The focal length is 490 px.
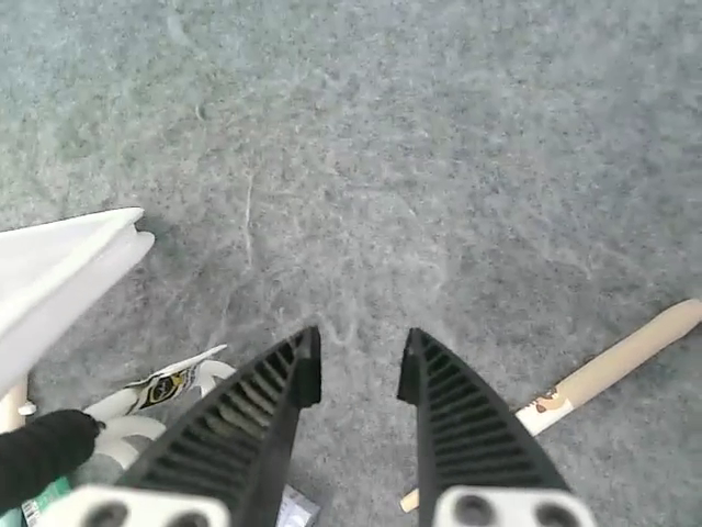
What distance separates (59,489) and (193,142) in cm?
18.5

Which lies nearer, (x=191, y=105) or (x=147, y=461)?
(x=147, y=461)

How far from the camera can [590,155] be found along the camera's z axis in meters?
0.221

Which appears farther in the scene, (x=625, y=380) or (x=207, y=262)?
(x=207, y=262)

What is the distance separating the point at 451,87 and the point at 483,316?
0.116 metres

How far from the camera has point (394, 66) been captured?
0.258 m

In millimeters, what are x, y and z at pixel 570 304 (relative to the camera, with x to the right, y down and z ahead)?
(87, 17, 206)

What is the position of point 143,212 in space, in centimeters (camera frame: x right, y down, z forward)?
(-11.7, -2.8, 26.5)

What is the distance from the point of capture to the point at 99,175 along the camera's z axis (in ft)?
0.941

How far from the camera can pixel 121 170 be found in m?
0.284

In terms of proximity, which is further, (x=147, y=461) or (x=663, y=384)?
(x=663, y=384)

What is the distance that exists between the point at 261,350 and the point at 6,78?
0.270 m

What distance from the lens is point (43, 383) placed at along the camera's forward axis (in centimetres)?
25.5

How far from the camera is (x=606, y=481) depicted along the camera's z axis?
7.41 inches

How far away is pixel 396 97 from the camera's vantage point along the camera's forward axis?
0.828 ft

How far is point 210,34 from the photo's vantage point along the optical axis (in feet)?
0.985

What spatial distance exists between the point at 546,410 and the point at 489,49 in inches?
6.78

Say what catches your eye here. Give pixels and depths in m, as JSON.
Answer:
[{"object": "beige pencil", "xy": [614, 369], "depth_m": 0.196}]
